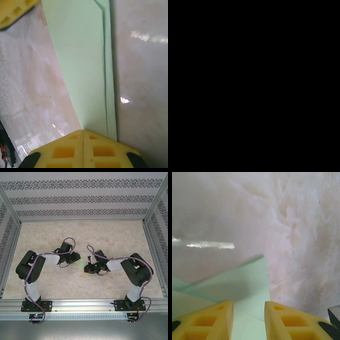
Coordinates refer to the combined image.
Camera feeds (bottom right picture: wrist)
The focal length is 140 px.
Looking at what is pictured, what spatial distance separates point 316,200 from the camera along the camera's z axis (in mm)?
152

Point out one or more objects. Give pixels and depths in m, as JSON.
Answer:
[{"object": "glossy worktop", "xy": [305, 224], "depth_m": 0.145}]

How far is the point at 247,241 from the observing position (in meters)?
0.09

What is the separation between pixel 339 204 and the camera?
200 mm

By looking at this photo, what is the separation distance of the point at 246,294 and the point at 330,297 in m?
0.20

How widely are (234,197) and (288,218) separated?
0.191 feet

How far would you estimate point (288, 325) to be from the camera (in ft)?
0.24

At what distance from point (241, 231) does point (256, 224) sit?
1.5 centimetres

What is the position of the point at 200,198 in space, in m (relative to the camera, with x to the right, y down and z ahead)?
(-0.028, -0.029, 0.068)

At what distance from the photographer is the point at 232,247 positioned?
8.6cm

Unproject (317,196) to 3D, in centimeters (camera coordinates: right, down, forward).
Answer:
(6.7, -6.4, 15.3)

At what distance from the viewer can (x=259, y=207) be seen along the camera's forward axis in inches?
3.82

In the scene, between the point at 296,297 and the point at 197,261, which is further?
the point at 296,297

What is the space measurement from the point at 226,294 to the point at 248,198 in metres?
0.06

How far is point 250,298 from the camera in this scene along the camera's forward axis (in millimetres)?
106

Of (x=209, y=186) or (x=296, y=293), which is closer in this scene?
(x=209, y=186)

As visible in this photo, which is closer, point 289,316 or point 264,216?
point 289,316

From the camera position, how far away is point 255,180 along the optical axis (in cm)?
9.1
